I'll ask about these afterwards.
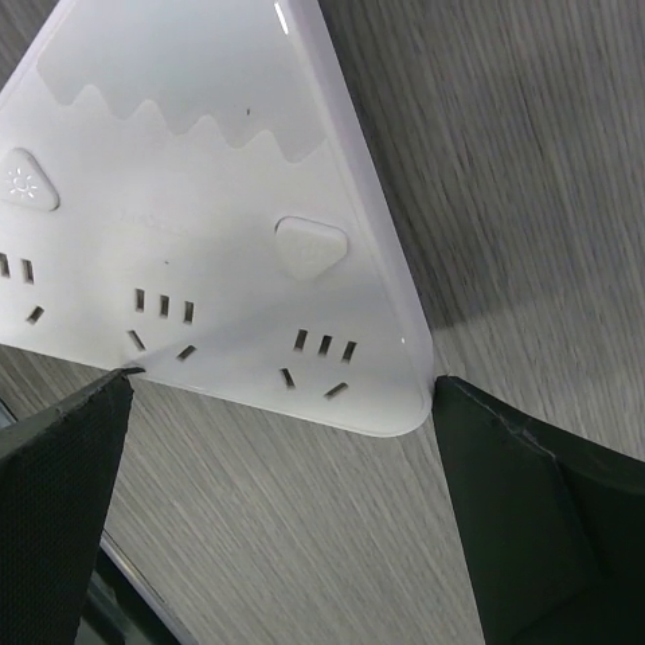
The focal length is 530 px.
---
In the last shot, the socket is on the left.
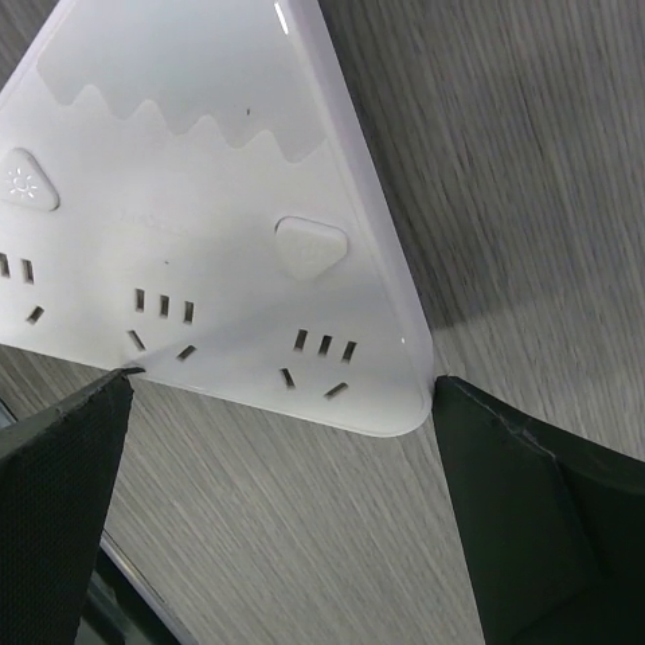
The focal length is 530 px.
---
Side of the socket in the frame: left.
